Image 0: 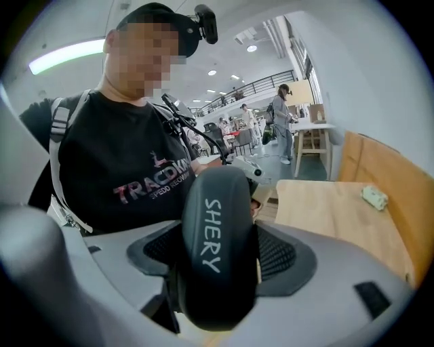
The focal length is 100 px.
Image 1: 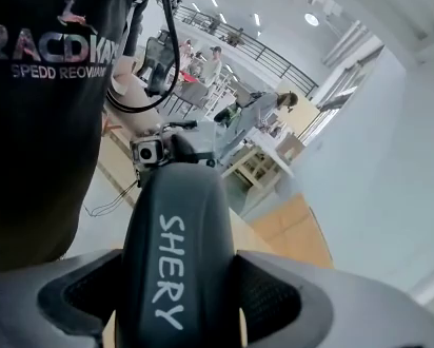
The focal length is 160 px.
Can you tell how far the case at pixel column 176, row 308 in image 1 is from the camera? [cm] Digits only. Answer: 6.6
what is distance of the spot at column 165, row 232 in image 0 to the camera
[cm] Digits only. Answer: 7.6
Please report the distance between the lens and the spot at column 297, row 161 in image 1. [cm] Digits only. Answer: 218.0
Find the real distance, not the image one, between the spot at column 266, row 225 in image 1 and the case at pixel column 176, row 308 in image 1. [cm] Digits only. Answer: 140.6
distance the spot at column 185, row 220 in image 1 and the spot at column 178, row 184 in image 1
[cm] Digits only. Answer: 2.5
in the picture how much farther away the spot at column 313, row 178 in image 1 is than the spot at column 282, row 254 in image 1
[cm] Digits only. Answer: 61.3
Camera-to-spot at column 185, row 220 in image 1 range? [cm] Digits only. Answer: 9.3
